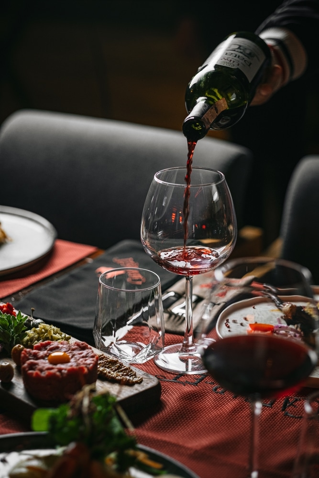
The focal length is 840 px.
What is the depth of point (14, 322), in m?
0.89
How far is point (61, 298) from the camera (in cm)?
106.1
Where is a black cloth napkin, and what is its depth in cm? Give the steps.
Location: (82, 289)
Endpoints: (35, 317), (148, 256)
Apparent span = sqrt((148 - 35)^2 + (317 - 256)^2) = 128 px
Physical span: about 16.5 cm
Distance = focal length * physical span / apparent span = 840 * 16.5 / 128 = 108.3 cm
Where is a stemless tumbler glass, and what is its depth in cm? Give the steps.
Location: (129, 315)
Endpoints: (127, 267), (131, 363)
Apparent span = sqrt((131 - 127)^2 + (363 - 267)^2) = 96 px
Physical span: about 10.4 cm
Distance = focal length * physical span / apparent span = 840 * 10.4 / 96 = 91.0 cm
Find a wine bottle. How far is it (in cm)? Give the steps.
Location: (225, 84)
Endpoints: (187, 139), (257, 36)
Apparent span = sqrt((257 - 187)^2 + (139 - 36)^2) = 125 px
Physical span: about 15.1 cm
Distance = focal length * physical span / apparent span = 840 * 15.1 / 125 = 101.5 cm
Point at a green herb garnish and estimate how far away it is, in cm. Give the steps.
Location: (89, 427)
Endpoints: (37, 409), (135, 448)
Apparent span = sqrt((135 - 37)^2 + (448 - 409)^2) = 105 px
Physical span: about 8.6 cm
Distance = focal length * physical span / apparent span = 840 * 8.6 / 105 = 68.8 cm
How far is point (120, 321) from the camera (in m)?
0.90
